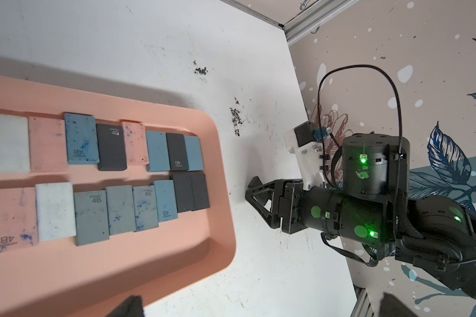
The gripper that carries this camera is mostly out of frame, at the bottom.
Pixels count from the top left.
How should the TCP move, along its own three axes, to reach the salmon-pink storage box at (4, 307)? 18.8 centimeters left / 7.9 centimeters down / 5.4 centimeters forward
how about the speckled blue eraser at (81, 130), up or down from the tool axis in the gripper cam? Up
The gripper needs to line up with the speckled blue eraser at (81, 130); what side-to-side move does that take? 16.9 centimeters left
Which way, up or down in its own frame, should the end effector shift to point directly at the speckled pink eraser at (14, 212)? Down
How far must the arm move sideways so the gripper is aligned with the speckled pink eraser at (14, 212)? 18.9 centimeters left
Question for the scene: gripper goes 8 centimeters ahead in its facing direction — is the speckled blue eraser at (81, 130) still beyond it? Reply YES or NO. YES
